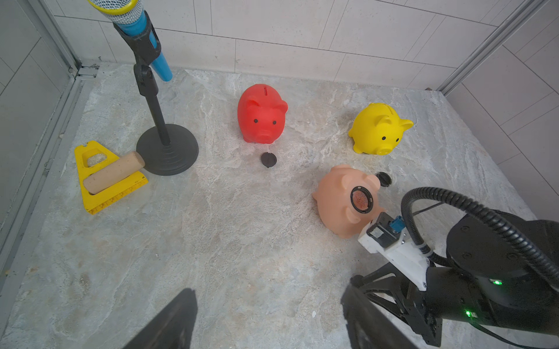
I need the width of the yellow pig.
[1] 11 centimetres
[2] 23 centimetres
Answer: [1] 11 centimetres
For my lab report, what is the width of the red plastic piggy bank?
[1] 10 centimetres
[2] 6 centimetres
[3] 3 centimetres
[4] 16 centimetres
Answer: [1] 10 centimetres
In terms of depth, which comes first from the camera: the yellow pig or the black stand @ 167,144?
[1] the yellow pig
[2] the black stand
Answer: [2] the black stand
